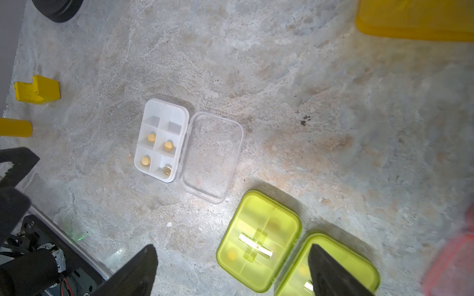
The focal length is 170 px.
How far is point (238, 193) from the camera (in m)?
0.212
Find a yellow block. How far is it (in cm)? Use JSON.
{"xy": [38, 93], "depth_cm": 26.9}
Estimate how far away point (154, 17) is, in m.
0.237
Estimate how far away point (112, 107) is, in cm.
26.4
